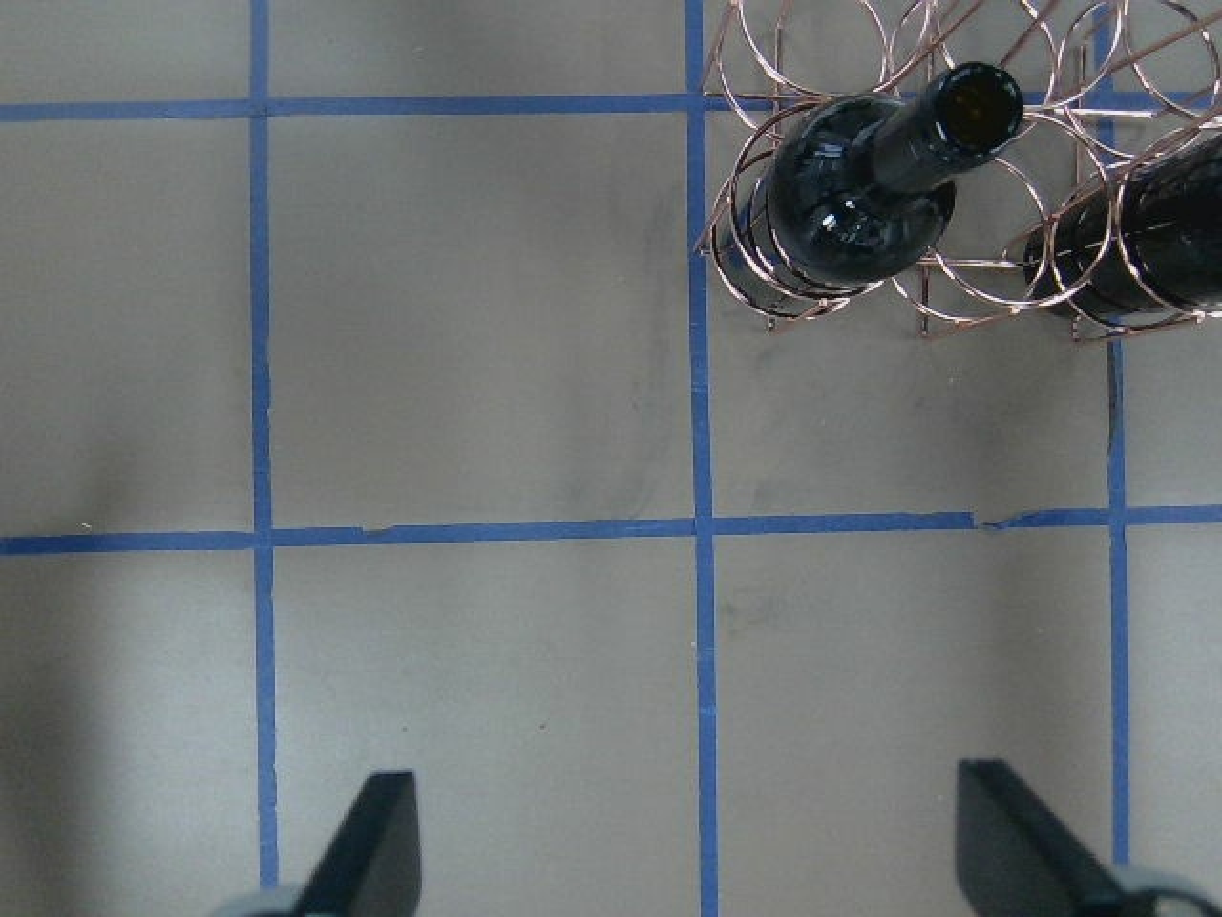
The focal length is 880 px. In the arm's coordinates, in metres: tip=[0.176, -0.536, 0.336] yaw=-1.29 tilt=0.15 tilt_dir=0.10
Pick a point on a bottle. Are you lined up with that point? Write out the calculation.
Bottle: at (850, 201)
Going straight down, the gripper lands at: (623, 596)
Error right in the image ≈ 0.078 m
Error up in the image ≈ 0.159 m
Image right, in the arm's axes = (cos(yaw), sin(yaw)) = (cos(-1.29), sin(-1.29)) = (0.277, -0.961)
Image up, in the arm's axes = (-sin(yaw), cos(yaw)) = (0.961, 0.277)
Move = error right × image right + error up × image up = 0.078 × (0.277, -0.961) + 0.159 × (0.961, 0.277) = (0.174, -0.031) m
New position = tip + move = (0.176, -0.536) + (0.174, -0.031) = (0.350, -0.567) m
Length of the move = √(0.174² + (-0.031)²) = 0.177 m
Lined up (within 0.02 m)? 0.177 ≥ 0.02, so no
